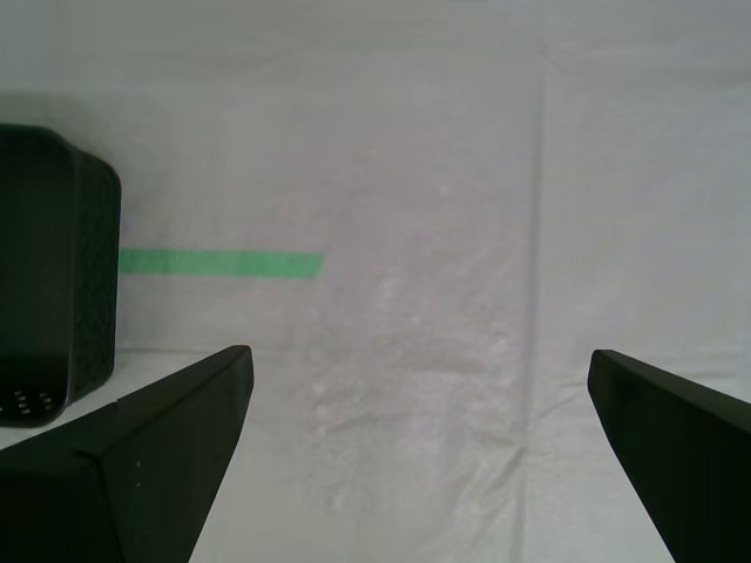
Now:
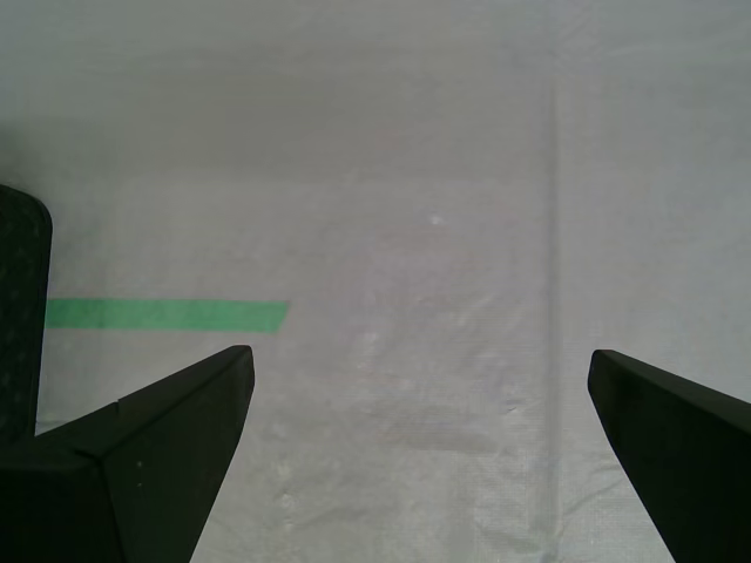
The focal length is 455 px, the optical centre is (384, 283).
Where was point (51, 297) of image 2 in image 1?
[122, 247]
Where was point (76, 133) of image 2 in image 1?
[138, 106]
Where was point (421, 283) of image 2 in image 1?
[430, 240]
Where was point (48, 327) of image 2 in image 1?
[121, 273]
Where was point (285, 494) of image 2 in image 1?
[320, 405]
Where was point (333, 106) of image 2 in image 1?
[360, 90]
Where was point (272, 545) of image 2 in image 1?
[310, 444]
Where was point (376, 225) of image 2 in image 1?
[394, 192]
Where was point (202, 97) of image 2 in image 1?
[247, 79]
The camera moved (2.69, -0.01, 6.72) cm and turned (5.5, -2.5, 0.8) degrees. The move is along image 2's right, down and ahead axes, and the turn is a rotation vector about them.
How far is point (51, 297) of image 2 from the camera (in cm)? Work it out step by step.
In image 1: (122, 247)
Lens distortion: small
Corrected for the turn = (122, 247) rotated by (-5.5, 2.5, -0.8) degrees = (148, 295)
Shift in x = 148 - 51 = 97 px
Pixels from centre = 148 - 384 = -236 px
Depth = (focal length · move right - pixels from centre · move ahead) / shift = (455 · 2.69 - (-236) · 6.72) / 97 = (1223.95 - (-1585.92)) / 97 = 2809.87 / 97 = 29.0 cm
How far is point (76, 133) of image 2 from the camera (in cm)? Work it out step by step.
In image 1: (138, 106)
Lens distortion: small
Corrected for the turn = (138, 106) rotated by (-5.5, 2.5, -0.8) degrees = (168, 161)
Shift in x = 168 - 76 = 92 px
Pixels from centre = 168 - 384 = -216 px
Depth = (focal length · move right - pixels from centre · move ahead) / shift = (455 · 2.69 - (-216) · 6.72) / 92 = (1223.95 - (-1451.52)) / 92 = 2675.47 / 92 = 29.1 cm
